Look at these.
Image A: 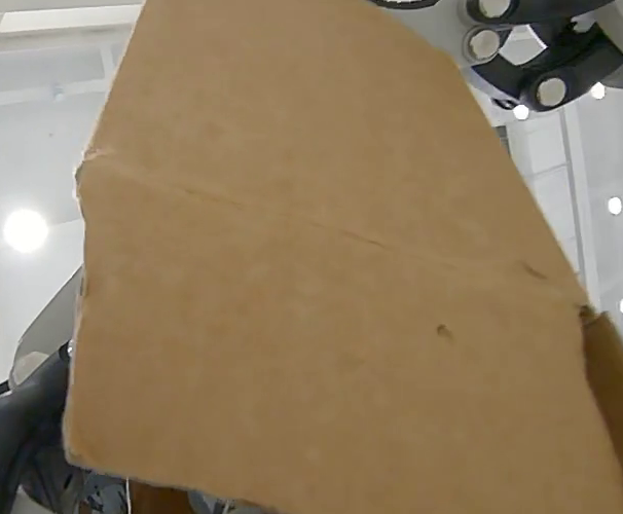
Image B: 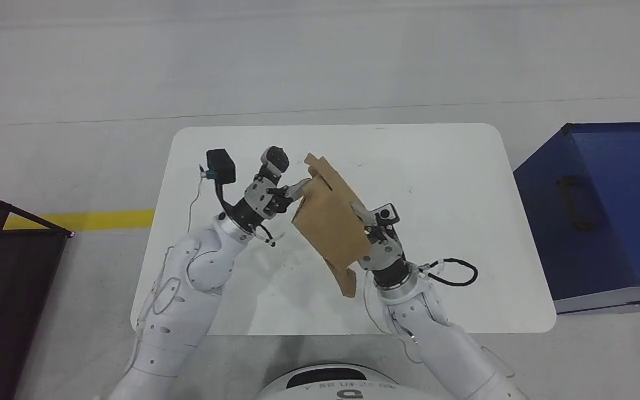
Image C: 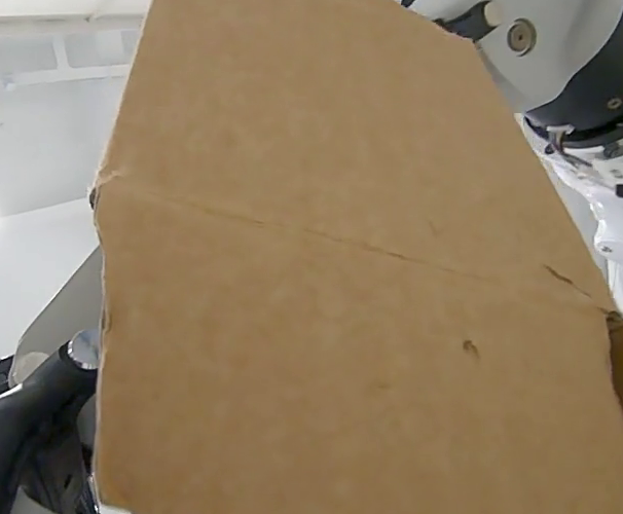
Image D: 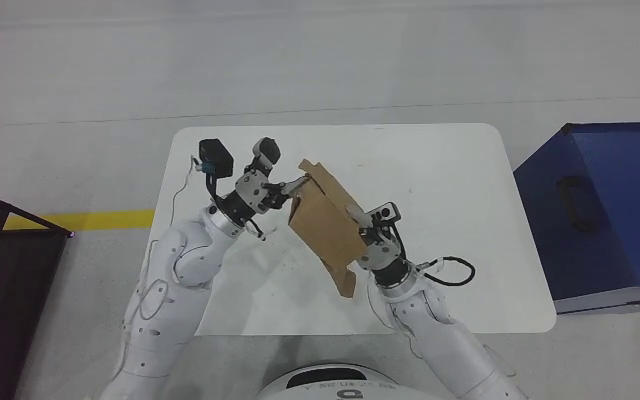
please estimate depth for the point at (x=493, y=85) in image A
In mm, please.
153 millimetres

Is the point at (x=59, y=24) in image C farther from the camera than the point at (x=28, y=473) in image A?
yes

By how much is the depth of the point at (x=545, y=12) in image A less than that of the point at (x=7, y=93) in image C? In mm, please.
2420 millimetres

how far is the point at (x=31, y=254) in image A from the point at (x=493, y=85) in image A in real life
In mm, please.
3184 millimetres

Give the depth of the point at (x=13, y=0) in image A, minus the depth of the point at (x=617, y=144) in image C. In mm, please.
2054 millimetres

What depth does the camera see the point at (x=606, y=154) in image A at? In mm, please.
5426 millimetres

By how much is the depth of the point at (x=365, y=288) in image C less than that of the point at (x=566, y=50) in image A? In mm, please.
81 millimetres

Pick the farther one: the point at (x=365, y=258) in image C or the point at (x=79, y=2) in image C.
the point at (x=79, y=2) in image C

